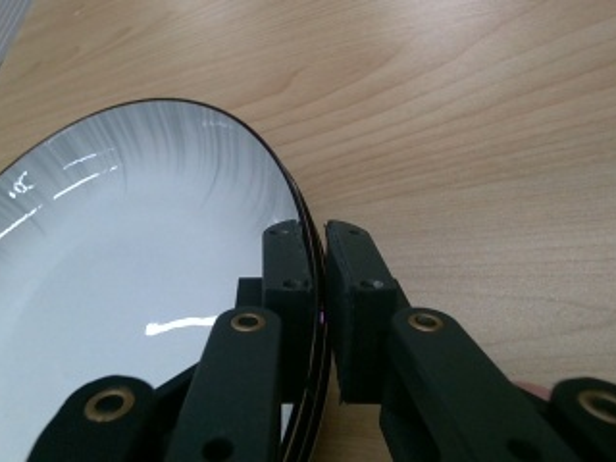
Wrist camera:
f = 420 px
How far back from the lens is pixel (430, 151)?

Somewhere near 16.5 cm.

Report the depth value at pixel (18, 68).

Pixel (18, 68) sits about 32.8 cm away.

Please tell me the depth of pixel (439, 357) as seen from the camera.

Looks like 6.3 cm.

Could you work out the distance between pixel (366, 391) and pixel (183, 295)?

It comes to 8.9 cm.

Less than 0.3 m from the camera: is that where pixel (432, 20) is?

Yep.

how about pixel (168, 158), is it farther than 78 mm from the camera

Yep.

